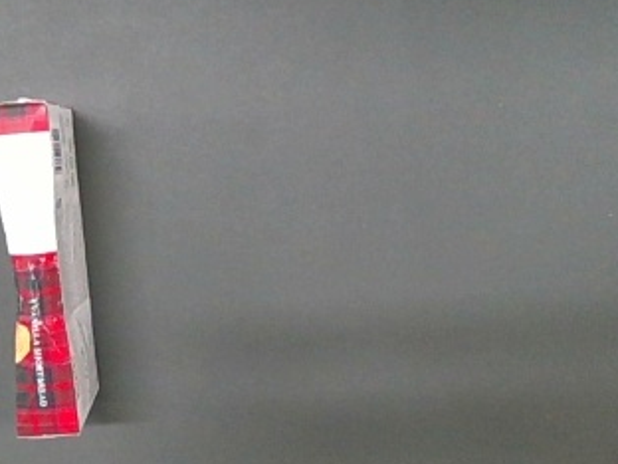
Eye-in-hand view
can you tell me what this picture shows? a slightly crushed red tartan shortbread box with a blank white patch lies at the left edge of a plain dark grey surface.
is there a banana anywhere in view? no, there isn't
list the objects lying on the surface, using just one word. box
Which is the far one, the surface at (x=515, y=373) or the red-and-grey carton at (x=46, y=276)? The surface at (x=515, y=373)
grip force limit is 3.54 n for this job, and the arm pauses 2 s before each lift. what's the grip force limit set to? 3.54 n
